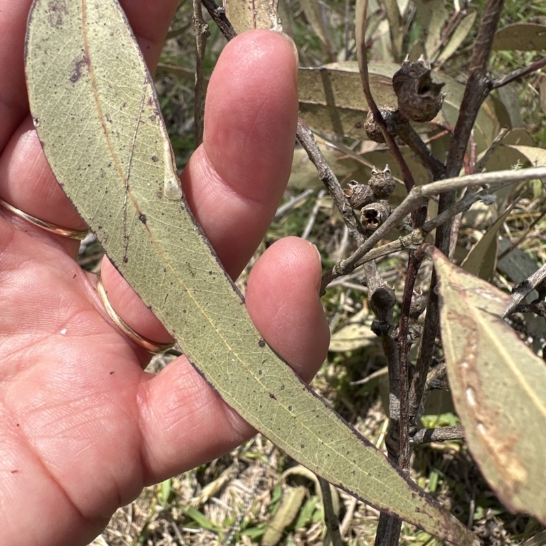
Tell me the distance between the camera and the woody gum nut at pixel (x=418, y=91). 15.2cm
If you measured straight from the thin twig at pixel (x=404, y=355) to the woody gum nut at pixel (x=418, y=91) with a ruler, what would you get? 6.0cm
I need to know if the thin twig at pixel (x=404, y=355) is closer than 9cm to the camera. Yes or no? no
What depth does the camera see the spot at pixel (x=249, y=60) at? 18.0cm
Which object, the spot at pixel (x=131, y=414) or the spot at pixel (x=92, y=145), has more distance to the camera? the spot at pixel (x=131, y=414)
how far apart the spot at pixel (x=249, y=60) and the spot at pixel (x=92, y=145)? 4.2cm
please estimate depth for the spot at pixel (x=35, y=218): 23.3cm
